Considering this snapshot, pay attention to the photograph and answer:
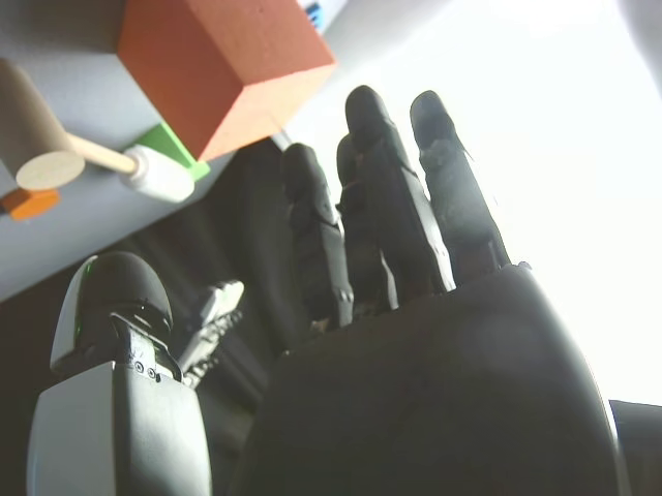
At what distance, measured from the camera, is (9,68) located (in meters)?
0.204

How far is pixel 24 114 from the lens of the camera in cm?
19.8

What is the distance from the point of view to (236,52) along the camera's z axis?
20.9 centimetres
